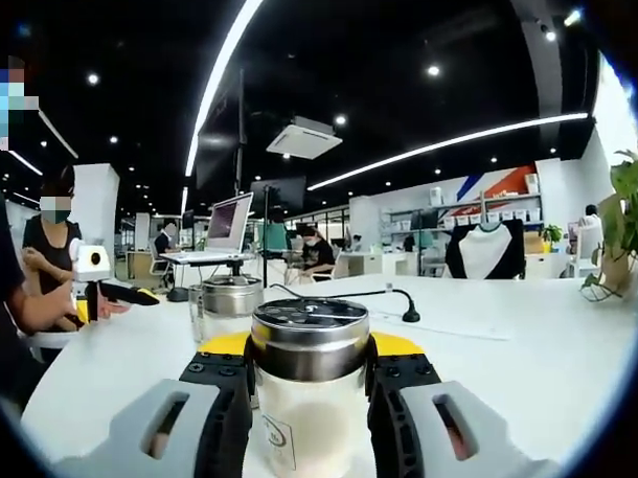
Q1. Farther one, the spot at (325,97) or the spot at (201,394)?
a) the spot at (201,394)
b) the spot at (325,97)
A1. b

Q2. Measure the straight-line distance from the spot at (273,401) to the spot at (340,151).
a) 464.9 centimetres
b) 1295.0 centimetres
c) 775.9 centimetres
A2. a

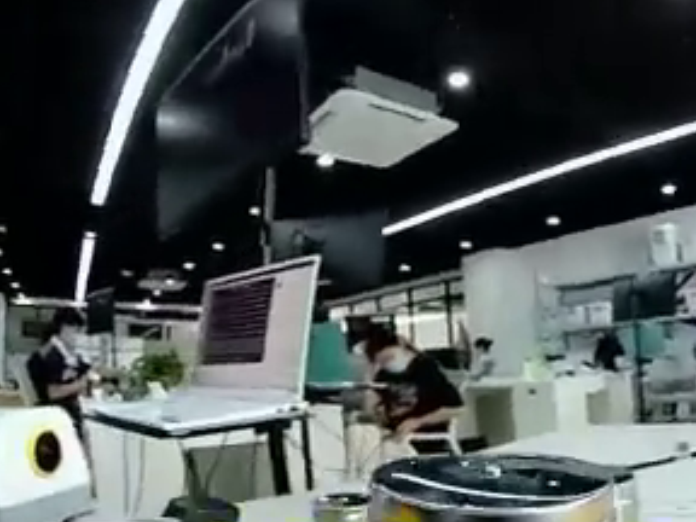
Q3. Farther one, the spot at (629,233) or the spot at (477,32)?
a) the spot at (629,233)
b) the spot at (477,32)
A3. a

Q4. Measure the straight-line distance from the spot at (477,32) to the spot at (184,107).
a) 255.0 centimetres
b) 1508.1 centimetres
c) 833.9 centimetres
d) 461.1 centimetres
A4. a

